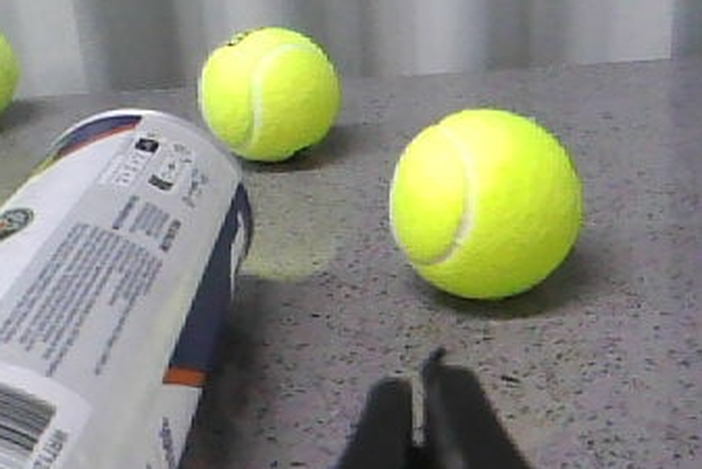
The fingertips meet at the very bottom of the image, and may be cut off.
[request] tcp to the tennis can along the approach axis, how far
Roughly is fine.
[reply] 74 millimeters
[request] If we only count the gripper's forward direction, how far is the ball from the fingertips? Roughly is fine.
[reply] 210 millimeters
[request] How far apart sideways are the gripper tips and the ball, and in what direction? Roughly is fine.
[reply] Right 22 millimeters
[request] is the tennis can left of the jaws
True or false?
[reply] True
